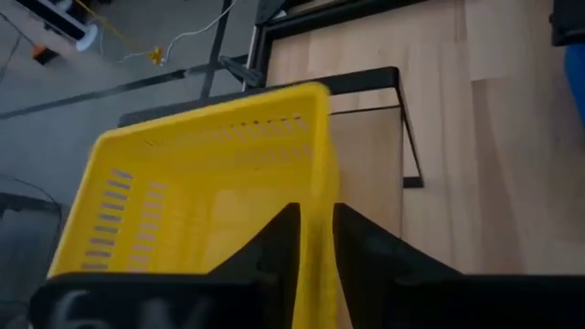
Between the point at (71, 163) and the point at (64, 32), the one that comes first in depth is the point at (71, 163).
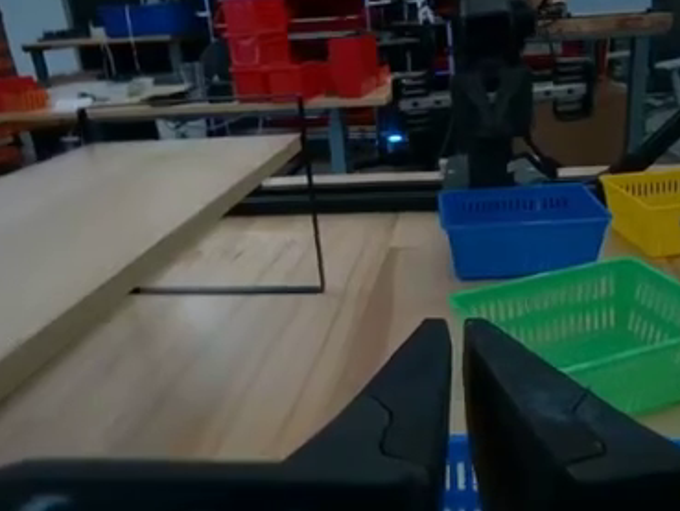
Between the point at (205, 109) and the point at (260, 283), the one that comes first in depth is the point at (260, 283).
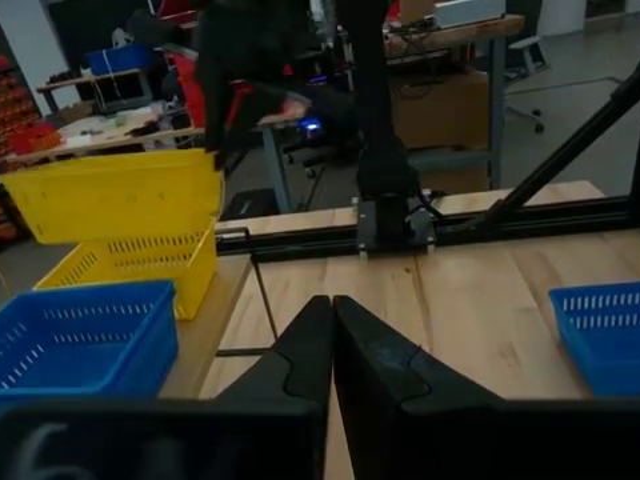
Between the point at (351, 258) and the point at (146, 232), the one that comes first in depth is the point at (146, 232).
